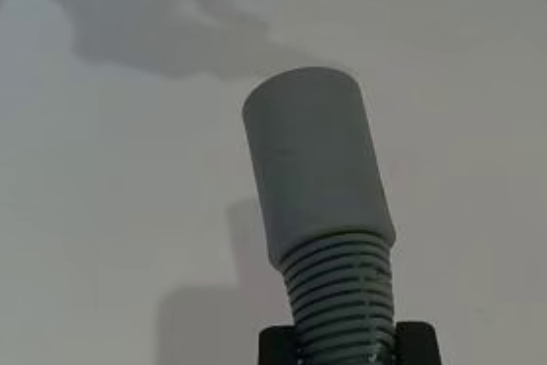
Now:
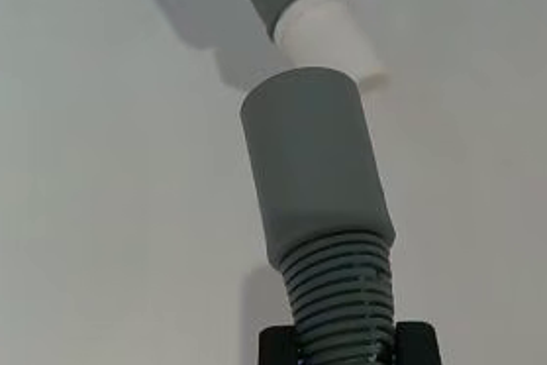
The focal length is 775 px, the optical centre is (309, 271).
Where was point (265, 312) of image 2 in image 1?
out of view
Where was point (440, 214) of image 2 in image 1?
out of view
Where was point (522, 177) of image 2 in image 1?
[428, 300]
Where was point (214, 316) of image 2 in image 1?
out of view
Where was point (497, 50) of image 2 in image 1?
hidden
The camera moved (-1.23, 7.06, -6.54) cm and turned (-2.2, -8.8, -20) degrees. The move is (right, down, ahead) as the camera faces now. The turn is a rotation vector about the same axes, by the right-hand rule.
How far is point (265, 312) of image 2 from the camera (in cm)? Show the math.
In image 1: out of view, so can't triangulate
Estimated depth ~ 33.1 cm
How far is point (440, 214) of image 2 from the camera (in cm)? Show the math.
In image 1: out of view, so can't triangulate
Estimated depth ~ 36.2 cm
